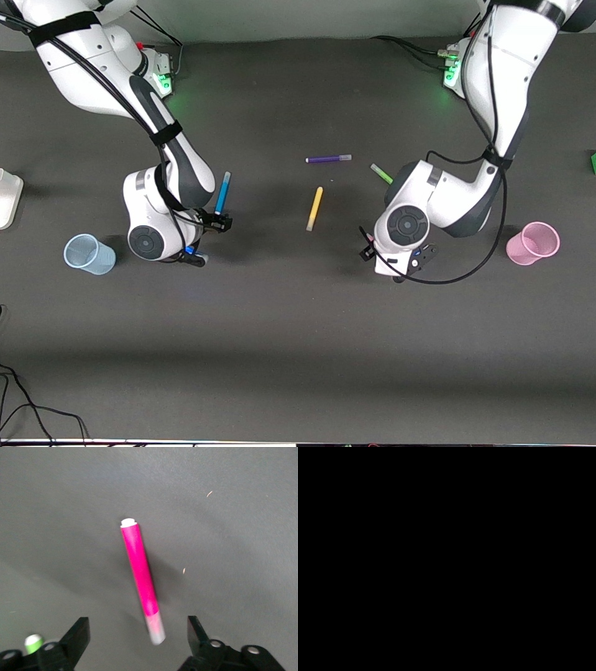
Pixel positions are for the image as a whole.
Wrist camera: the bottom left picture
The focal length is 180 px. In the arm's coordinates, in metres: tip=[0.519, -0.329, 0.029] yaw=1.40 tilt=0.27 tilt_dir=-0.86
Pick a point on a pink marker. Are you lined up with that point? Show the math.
Pink marker: at (141, 578)
Spot straight below the gripper: (144, 615)
Error right in the picture ~ -0.001 m
Error up in the picture ~ 0.041 m
Picture right, in the arm's axes = (cos(yaw), sin(yaw)) = (cos(1.40), sin(1.40)) = (0.170, 0.985)
Picture up, in the arm's axes = (-sin(yaw), cos(yaw)) = (-0.985, 0.170)
Move = error right * picture right + error up * picture up = -0.001 * (0.170, 0.985) + 0.041 * (-0.985, 0.170) = (-0.041, 0.006) m
New position = tip + move = (0.519, -0.329) + (-0.041, 0.006) = (0.478, -0.323) m
Distance to move = sqrt((-0.041)**2 + 0.006**2) = 0.041 m
Lined up (within 0.02 m)? 0.041 >= 0.02, so no
